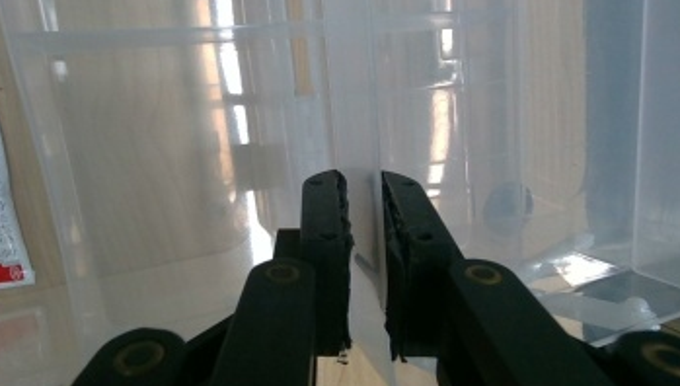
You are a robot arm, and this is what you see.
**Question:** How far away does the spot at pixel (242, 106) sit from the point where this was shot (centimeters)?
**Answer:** 26.2 cm

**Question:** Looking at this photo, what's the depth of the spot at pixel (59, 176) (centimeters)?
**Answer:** 23.3 cm

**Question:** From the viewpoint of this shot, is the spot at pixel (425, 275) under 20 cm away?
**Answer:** yes

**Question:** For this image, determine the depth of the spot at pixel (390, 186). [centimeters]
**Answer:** 10.0 cm

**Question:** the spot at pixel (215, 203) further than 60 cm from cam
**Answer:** no

